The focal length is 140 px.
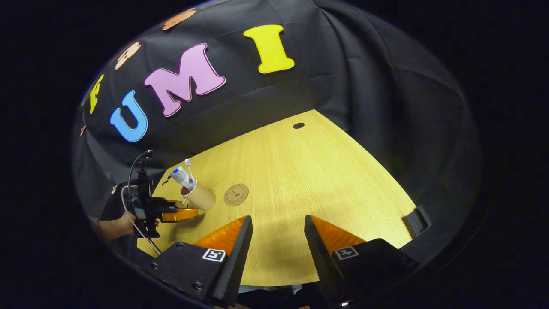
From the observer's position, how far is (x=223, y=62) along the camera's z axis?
1.414ft

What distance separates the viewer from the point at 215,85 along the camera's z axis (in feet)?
1.656

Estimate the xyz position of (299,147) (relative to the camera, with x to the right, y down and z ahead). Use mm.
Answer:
(90, -44, 491)

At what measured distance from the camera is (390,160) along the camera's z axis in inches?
21.64

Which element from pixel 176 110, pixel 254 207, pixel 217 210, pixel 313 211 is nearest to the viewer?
pixel 313 211

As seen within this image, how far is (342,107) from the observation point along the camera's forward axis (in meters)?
0.652

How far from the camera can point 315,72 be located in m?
0.529

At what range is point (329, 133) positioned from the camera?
494 millimetres

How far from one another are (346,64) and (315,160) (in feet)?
1.889

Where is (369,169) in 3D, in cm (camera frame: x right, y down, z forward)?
(25.4, 3.4, 30.4)

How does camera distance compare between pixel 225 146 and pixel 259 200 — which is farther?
pixel 225 146

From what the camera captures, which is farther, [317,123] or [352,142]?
[317,123]

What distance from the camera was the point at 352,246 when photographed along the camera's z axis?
64 mm

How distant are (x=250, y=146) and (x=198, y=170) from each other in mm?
314

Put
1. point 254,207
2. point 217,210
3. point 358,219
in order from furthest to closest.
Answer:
1. point 217,210
2. point 254,207
3. point 358,219

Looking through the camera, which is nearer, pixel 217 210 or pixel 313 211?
pixel 313 211

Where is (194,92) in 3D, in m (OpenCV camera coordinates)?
(-0.377, -0.351, 0.493)

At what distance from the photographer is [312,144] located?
1.580ft

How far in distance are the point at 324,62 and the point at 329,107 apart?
292mm

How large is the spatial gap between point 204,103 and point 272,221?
0.632 meters

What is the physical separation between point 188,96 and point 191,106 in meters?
0.059

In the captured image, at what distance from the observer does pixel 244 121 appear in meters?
0.689

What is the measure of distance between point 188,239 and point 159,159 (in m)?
0.724
